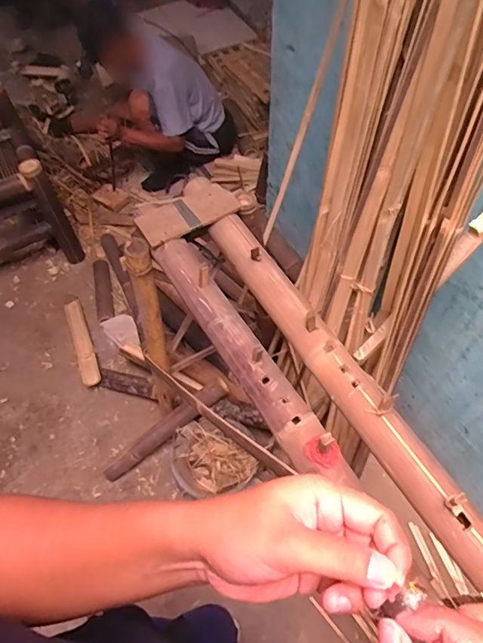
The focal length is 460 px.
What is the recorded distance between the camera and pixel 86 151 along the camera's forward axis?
2423 mm

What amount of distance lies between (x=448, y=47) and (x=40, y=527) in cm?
76.4

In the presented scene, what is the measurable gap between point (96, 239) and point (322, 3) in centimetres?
129.1

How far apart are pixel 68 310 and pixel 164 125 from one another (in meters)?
0.889

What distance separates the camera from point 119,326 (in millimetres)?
1706

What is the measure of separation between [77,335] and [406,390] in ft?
3.834

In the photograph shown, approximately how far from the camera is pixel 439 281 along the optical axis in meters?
0.786

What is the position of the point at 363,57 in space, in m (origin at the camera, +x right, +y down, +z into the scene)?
(0.178, -0.386, 0.676)

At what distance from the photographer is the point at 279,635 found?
4.172ft

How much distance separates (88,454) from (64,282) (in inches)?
28.55

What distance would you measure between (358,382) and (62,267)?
1.539 m

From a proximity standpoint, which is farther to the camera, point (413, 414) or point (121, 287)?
point (121, 287)

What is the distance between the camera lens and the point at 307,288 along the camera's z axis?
1.069 meters

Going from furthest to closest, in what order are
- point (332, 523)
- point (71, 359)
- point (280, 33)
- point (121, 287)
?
point (121, 287), point (71, 359), point (280, 33), point (332, 523)

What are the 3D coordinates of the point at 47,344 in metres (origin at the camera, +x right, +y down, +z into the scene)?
(-0.728, 0.086, 1.722)

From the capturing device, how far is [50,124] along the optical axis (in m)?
2.384

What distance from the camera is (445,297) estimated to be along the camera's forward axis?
1.033 meters

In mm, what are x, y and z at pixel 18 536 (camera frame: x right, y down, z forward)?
(-172, 167, 352)

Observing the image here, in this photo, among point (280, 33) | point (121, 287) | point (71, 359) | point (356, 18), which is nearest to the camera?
point (356, 18)

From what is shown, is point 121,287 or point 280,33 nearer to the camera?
point 280,33

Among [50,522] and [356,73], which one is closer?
[50,522]

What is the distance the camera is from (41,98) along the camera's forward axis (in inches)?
98.30

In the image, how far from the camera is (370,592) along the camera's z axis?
261mm
